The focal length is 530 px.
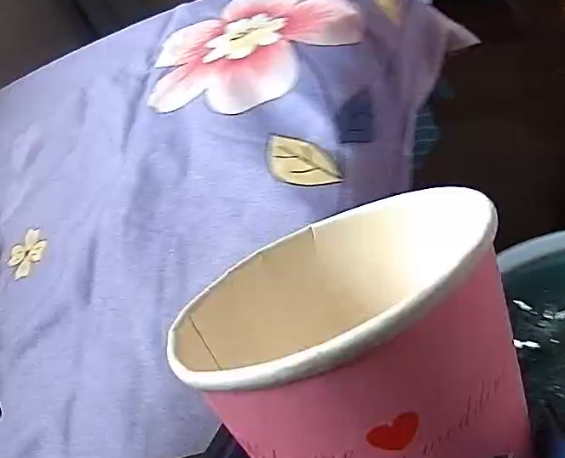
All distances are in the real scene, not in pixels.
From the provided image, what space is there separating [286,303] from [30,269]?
27.1 cm

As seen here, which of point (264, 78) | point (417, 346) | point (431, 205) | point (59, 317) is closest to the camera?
point (417, 346)

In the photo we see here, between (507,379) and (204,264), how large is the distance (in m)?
0.201

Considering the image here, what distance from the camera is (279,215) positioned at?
0.867 ft

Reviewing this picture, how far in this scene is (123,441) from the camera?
23.1cm

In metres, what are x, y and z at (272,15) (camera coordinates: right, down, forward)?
(-0.014, -0.162, 0.377)

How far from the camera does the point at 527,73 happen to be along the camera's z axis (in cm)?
94.9

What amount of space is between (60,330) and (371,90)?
238 mm

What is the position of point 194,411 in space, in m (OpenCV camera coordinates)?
(-0.042, 0.081, 0.225)

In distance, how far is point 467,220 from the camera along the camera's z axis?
0.329 feet

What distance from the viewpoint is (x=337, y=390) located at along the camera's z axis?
0.070m

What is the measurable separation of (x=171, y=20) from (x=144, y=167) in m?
0.186

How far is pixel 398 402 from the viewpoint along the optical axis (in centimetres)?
7.2

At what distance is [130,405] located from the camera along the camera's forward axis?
241mm

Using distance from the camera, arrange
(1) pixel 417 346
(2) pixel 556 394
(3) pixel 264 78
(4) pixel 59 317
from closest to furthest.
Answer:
1. (1) pixel 417 346
2. (2) pixel 556 394
3. (4) pixel 59 317
4. (3) pixel 264 78

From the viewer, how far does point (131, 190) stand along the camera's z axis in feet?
1.048

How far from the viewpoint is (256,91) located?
321 mm

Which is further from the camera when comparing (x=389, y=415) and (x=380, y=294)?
(x=380, y=294)

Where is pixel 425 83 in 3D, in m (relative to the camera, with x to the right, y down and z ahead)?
(0.111, -0.120, 0.402)

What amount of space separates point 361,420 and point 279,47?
0.306 metres

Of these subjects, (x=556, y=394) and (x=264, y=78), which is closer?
(x=556, y=394)

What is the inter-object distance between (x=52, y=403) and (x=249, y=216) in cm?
15.2
